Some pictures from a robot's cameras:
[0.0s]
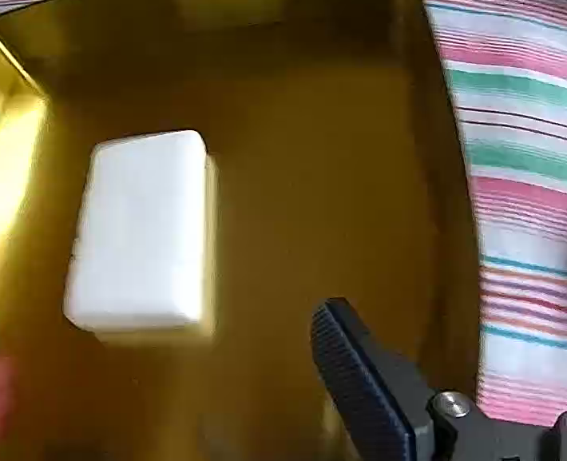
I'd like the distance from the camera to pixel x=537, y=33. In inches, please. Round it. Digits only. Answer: 10
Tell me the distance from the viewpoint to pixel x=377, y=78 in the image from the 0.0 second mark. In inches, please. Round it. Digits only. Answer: 10
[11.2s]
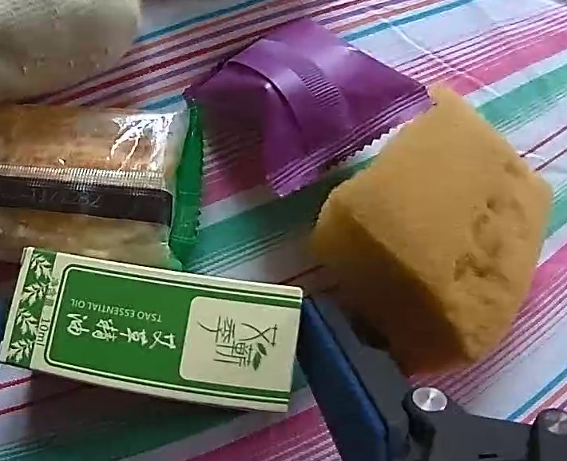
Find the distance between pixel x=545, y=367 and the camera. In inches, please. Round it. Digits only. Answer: 7
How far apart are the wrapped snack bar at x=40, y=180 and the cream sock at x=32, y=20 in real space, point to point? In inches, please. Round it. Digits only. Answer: 2
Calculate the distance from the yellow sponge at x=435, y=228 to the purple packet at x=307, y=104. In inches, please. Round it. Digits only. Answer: 2
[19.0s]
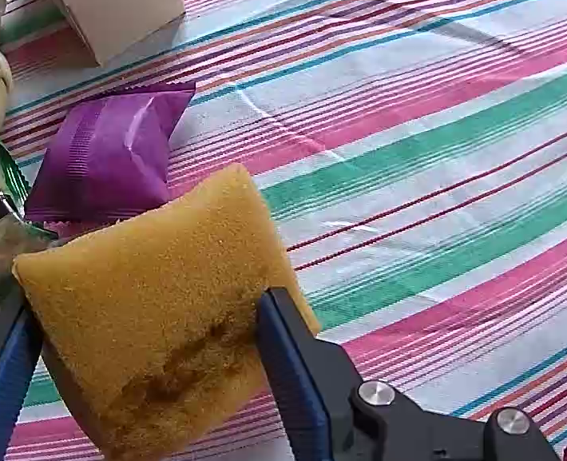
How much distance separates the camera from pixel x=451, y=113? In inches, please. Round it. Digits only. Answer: 8
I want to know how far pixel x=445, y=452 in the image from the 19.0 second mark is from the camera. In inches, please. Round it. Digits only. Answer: 3
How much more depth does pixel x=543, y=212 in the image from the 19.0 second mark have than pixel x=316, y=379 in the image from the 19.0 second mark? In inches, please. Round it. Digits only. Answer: 4
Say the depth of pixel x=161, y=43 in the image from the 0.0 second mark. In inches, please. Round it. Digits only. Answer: 11
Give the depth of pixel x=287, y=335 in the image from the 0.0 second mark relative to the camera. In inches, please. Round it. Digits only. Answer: 8
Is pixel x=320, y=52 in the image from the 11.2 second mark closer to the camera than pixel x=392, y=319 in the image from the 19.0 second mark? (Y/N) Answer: Y
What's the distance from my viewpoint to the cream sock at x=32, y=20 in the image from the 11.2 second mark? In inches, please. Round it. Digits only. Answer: 5
